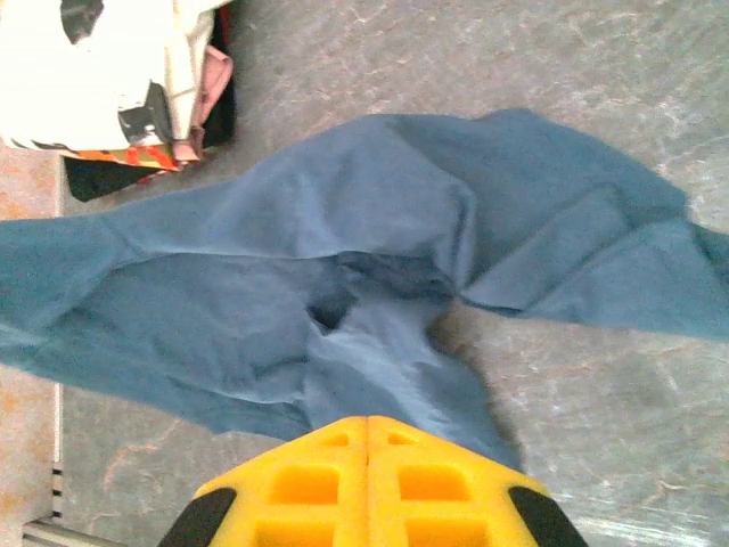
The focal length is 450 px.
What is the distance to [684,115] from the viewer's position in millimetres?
307

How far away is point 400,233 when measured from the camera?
0.342m

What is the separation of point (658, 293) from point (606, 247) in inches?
1.73

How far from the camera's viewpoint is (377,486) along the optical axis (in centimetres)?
6.4

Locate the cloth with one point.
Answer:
[285, 262]

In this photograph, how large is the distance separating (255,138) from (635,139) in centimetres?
36.0

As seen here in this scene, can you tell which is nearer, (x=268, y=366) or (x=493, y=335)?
(x=493, y=335)

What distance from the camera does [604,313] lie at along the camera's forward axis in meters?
0.311

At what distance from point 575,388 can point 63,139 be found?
1.759 ft

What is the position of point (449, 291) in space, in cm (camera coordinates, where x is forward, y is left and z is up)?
(36.8, -6.6, -1.8)

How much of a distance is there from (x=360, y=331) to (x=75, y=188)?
1.449 feet

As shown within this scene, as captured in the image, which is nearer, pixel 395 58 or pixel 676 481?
pixel 676 481

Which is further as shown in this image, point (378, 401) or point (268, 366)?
point (268, 366)

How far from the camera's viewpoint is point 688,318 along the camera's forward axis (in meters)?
0.298

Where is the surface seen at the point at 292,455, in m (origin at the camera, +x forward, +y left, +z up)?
(0.074, 0.013, -0.031)

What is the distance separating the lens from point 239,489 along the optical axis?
0.064m

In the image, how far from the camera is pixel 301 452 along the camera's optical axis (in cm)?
7.4

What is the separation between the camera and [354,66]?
43.2 centimetres
